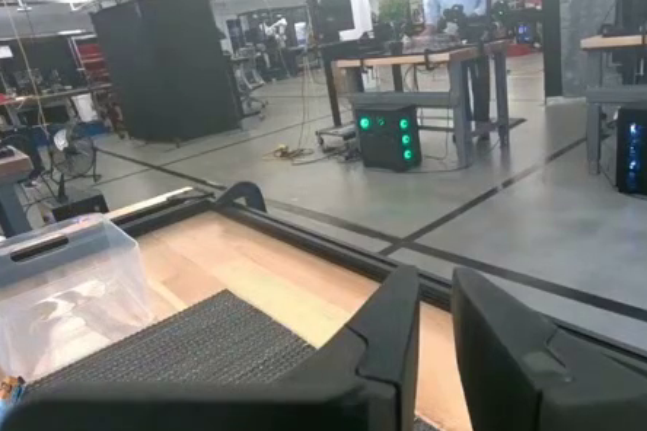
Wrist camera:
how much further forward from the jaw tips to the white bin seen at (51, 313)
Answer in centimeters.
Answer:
Around 25.2 cm
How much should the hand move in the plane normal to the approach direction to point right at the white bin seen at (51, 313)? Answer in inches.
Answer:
12.1 in left; 6.7 in down
